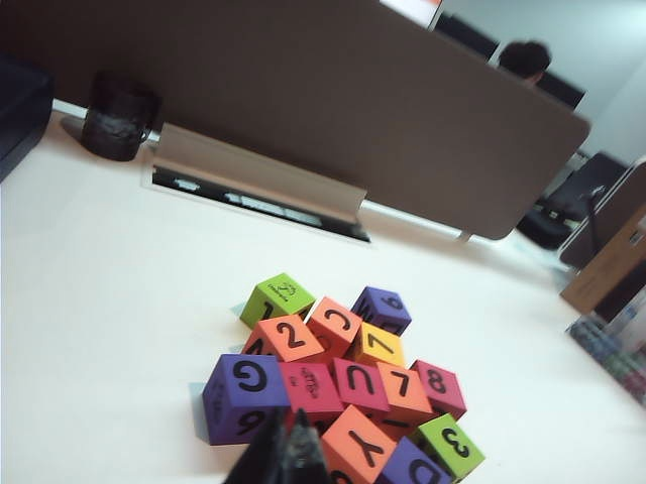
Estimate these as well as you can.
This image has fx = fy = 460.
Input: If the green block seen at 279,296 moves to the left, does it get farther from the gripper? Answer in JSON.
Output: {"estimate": true}
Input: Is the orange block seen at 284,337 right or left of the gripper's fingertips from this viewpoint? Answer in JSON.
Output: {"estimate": "left"}
